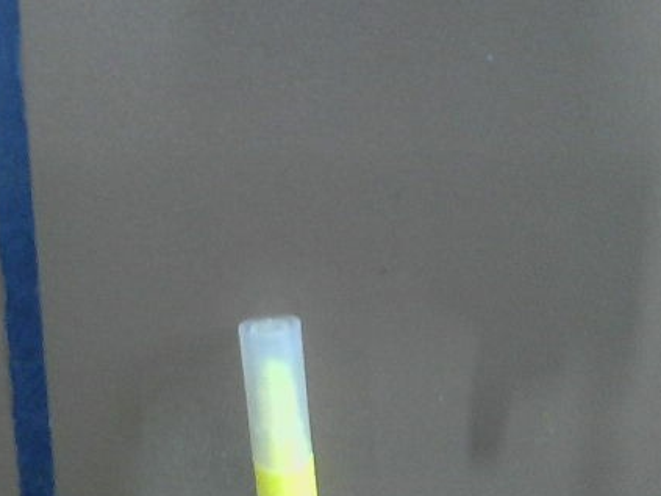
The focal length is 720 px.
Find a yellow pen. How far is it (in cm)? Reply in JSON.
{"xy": [271, 340], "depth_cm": 18.3}
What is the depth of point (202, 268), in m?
0.183
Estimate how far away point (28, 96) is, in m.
0.177
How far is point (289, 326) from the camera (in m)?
0.184
